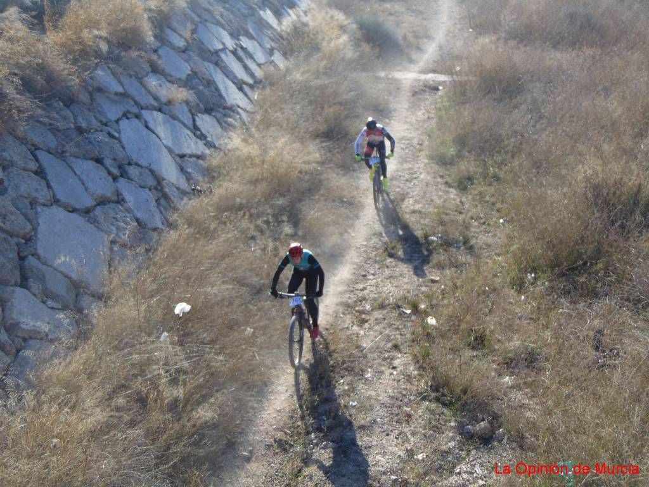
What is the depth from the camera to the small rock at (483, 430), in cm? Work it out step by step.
Opposite edges: (473, 430), (493, 430)
Actual span parallel to the image plane: about 19.4 cm
Span in pixels = 493 - 473 = 20 px
Focal length: about 540 px
Distance = focal length * actual span / span in pixels = 540 * 19.4 / 20 = 523.8 cm
